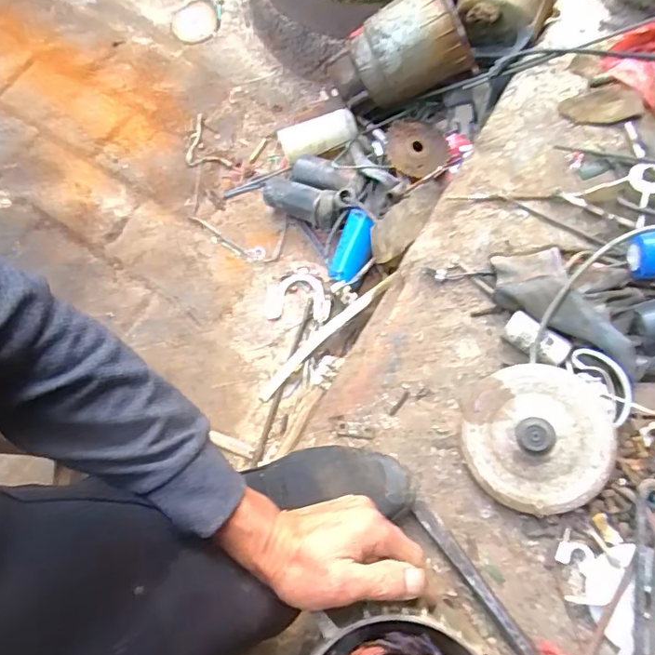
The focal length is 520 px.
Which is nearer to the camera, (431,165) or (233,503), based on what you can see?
(233,503)

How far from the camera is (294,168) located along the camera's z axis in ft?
2.747

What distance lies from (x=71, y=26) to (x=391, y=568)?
1.181m

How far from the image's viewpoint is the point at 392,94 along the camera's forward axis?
78.3 centimetres

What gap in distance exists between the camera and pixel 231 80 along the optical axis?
0.969 m

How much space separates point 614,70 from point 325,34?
44.4cm

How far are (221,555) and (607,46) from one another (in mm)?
768

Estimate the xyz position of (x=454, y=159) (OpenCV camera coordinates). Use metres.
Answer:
(0.194, -0.257, 0.795)

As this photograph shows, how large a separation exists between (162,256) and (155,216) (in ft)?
0.259

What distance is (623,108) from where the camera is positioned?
0.652 meters

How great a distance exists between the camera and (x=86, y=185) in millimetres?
915

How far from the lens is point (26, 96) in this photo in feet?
3.288

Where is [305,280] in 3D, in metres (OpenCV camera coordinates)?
(-0.034, -0.073, 0.813)

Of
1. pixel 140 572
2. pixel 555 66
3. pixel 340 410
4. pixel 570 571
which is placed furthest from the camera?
pixel 555 66

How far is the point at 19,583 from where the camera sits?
0.199 metres

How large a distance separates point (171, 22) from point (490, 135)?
688 mm

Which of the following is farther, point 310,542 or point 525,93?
point 525,93

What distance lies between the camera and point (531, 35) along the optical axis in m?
0.741

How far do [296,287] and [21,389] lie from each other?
530 millimetres

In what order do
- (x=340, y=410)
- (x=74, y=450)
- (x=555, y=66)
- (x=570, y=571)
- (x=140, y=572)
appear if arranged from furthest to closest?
(x=555, y=66), (x=340, y=410), (x=570, y=571), (x=74, y=450), (x=140, y=572)

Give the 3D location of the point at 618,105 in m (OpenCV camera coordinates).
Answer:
(0.368, -0.281, 0.654)

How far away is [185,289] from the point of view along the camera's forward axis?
0.831 metres

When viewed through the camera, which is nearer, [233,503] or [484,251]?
[233,503]
